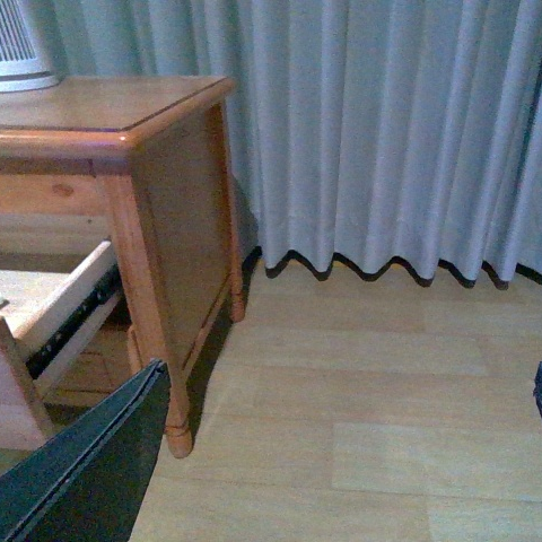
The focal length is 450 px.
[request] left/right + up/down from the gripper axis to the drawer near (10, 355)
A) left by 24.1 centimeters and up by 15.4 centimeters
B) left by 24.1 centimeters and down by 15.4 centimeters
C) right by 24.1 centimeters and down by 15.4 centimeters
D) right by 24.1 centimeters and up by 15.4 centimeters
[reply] B
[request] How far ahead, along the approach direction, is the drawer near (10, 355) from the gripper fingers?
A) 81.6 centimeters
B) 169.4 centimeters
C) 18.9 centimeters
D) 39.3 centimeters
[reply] C
